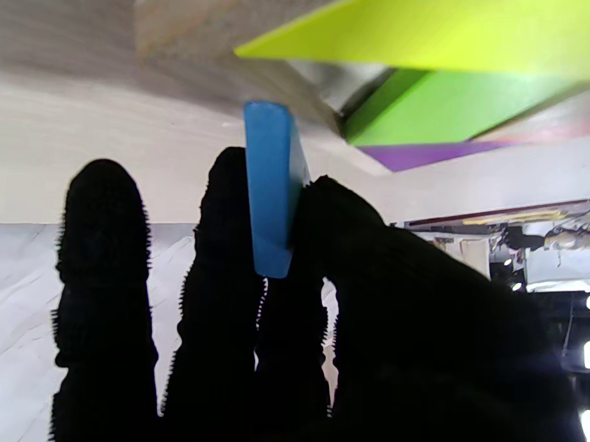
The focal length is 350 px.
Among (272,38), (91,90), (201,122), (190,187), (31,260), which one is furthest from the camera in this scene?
(31,260)

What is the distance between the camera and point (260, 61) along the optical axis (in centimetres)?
9.1

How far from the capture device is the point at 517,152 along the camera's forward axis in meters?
0.234

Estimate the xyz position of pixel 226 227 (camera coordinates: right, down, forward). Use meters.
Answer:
(-0.018, 0.002, 0.091)

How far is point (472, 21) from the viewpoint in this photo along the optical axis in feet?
0.201

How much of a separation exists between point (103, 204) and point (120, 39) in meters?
0.036

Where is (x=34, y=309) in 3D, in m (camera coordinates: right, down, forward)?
(-0.280, 0.095, 0.359)

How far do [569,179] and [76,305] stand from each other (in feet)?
1.567

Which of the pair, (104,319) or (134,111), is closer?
(104,319)

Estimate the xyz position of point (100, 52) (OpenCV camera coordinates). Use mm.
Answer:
(-44, -39, 78)

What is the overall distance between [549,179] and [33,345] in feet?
1.887

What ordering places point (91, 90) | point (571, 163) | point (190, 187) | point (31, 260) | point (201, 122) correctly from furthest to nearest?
point (31, 260) > point (571, 163) > point (190, 187) > point (201, 122) > point (91, 90)

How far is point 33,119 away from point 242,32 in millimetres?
88

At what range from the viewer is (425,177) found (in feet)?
0.963

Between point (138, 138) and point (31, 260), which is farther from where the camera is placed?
point (31, 260)

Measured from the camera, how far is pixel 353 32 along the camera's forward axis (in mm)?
62

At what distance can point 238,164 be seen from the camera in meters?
0.092

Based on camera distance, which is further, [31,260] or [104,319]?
[31,260]

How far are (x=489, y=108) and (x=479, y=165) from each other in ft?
0.584

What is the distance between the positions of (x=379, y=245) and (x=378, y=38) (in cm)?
3.7

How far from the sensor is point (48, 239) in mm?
375

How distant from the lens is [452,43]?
2.69 inches

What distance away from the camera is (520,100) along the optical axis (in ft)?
0.331
